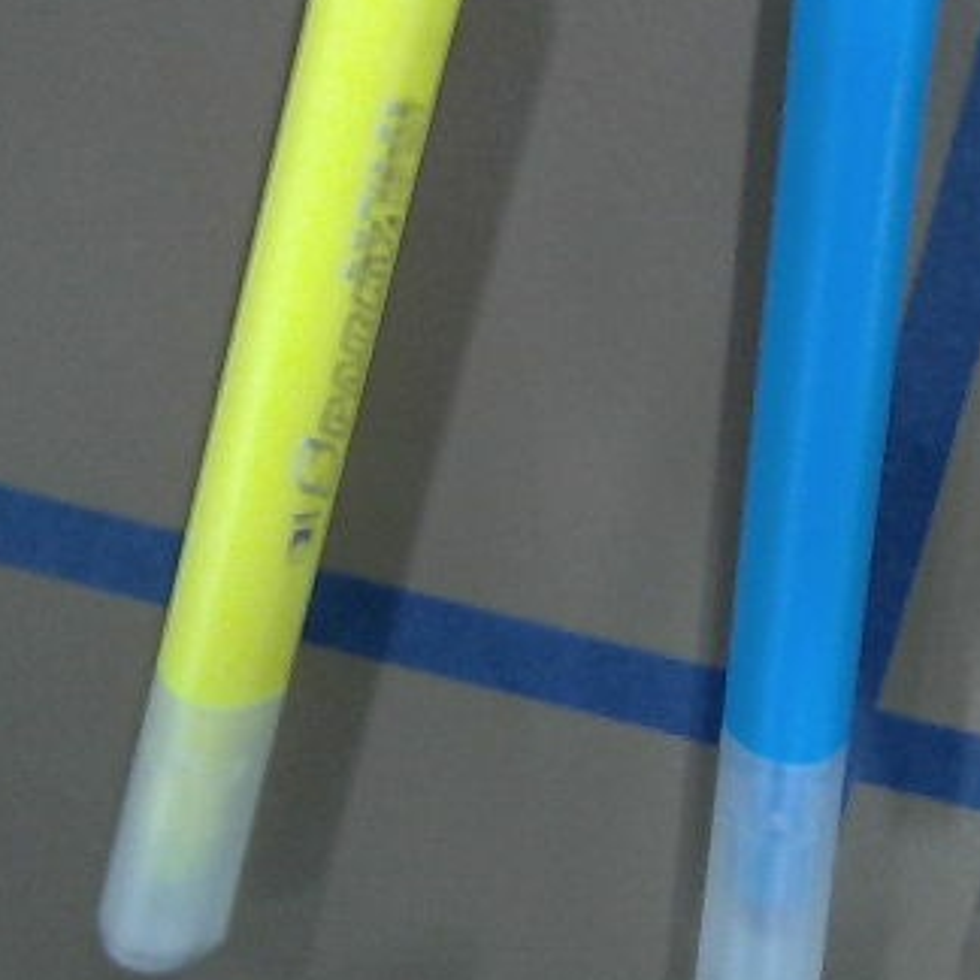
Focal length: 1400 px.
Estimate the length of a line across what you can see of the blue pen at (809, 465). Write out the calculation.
True span ~ 1.5 cm
Endpoints: (751, 458), (880, 474)
Apparent span = sqrt((880 - 751)**2 + (474 - 458)**2) = 130 px
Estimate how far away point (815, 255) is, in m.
0.153
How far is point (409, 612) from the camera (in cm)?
17.4
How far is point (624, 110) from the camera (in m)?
0.164
